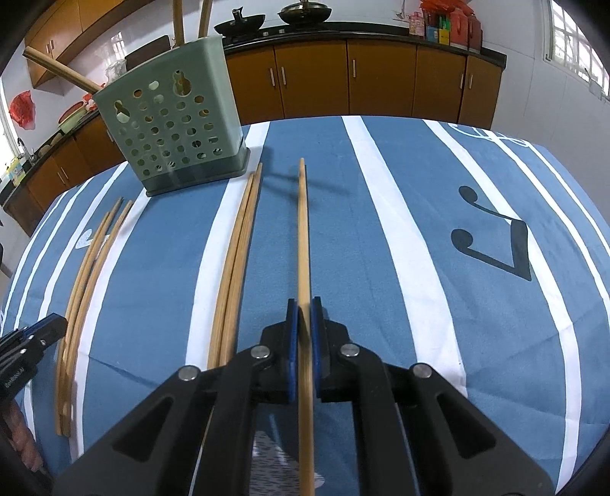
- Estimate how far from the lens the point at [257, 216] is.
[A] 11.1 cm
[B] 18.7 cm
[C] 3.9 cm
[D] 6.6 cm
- [B]
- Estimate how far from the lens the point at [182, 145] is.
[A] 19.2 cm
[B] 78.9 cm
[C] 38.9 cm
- [A]
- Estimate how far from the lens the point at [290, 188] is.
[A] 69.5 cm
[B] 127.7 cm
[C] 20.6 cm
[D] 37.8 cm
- [C]
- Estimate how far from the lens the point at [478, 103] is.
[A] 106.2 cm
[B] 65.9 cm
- [A]
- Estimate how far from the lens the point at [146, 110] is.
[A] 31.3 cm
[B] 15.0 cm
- [B]
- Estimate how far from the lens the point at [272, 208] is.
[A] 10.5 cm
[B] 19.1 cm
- [B]
